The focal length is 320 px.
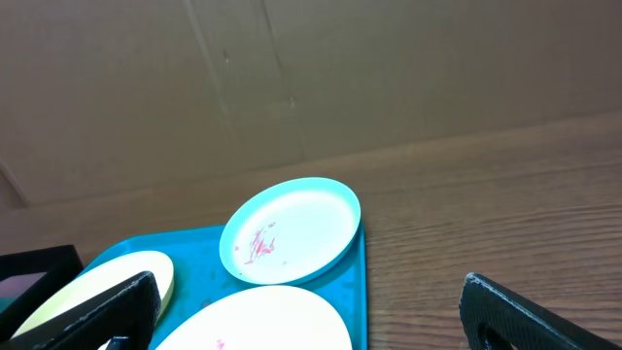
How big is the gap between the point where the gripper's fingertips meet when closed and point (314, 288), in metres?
0.249

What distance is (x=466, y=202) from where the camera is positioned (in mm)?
394

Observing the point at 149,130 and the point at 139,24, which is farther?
the point at 149,130

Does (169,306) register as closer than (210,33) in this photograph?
Yes

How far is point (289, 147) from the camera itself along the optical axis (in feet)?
2.118

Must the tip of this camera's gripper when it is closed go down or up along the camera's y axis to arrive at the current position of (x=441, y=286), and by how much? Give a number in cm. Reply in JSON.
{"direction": "down", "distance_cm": 7.1}

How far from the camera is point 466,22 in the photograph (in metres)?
0.491

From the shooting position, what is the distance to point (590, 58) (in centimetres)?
48.0

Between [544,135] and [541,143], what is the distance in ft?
0.097

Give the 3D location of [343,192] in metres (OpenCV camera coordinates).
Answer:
(0.047, 0.024, 0.423)

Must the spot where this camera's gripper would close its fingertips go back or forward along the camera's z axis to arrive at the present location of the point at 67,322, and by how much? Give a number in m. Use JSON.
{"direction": "back", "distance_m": 0.032}

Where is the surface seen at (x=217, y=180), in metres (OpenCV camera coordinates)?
(-0.194, 0.014, 0.675)

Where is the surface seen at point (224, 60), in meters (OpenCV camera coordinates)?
(-0.158, -0.212, 0.590)

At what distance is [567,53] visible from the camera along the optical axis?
0.483 meters

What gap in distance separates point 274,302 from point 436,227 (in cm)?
20.4

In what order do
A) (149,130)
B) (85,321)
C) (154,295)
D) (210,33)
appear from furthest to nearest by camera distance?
(149,130) → (210,33) → (154,295) → (85,321)

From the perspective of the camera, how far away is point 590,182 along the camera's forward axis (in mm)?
366

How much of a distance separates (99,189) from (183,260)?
508 mm

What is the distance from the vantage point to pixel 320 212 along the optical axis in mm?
428

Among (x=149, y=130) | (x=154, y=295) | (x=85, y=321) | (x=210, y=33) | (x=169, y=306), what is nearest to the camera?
(x=85, y=321)

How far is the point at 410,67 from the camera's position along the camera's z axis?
21.06 inches

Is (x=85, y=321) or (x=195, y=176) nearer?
(x=85, y=321)

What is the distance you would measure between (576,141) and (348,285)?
40.1 cm

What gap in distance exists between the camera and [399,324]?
271 millimetres

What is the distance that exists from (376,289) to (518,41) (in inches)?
17.71

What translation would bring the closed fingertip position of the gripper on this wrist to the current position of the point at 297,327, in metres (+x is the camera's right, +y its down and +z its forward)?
(-0.009, 0.102, 0.185)

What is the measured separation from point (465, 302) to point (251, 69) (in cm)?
56.8
